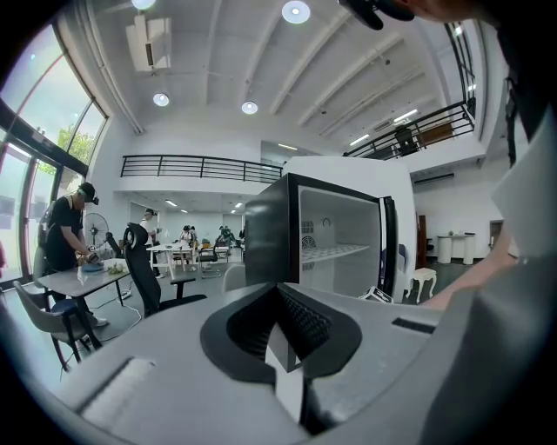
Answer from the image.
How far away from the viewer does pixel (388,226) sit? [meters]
About 0.387 meters
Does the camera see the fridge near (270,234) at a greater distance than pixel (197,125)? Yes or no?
No
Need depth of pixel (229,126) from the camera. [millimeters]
About 4042 millimeters
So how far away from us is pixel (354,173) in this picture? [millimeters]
About 2266 millimeters
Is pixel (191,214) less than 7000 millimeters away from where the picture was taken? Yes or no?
Yes
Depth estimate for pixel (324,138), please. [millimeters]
About 5585 millimeters
